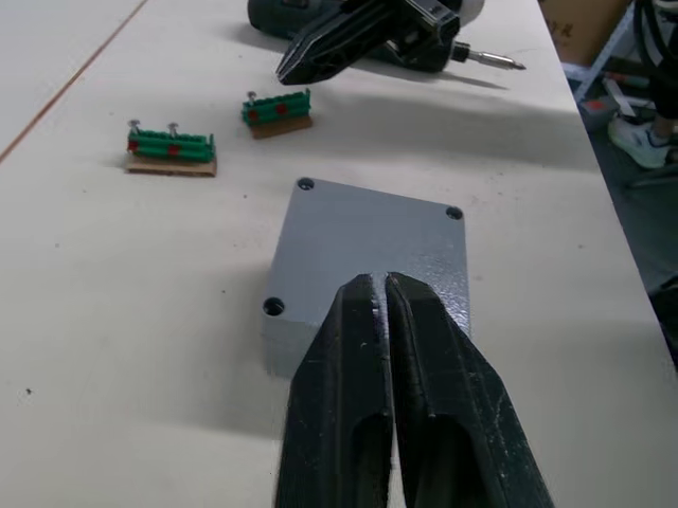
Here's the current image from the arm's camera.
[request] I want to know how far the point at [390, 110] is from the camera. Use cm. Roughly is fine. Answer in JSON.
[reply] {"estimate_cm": 31}
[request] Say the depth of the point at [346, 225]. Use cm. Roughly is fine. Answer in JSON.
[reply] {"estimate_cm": 17}
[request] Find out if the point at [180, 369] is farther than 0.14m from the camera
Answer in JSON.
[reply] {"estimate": true}
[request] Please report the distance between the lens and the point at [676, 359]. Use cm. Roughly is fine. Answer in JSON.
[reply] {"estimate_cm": 22}
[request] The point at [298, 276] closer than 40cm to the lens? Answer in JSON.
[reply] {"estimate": true}
